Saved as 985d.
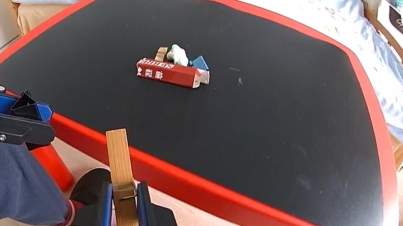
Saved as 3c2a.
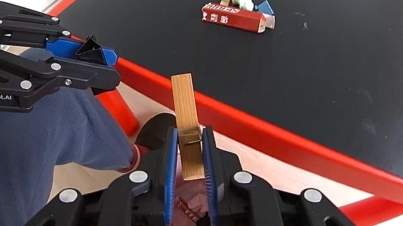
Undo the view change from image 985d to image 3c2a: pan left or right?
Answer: right
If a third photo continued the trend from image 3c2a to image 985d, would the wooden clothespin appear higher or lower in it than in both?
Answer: lower
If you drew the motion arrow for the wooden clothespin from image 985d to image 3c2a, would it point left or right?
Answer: right
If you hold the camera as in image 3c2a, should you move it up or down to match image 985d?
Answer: up
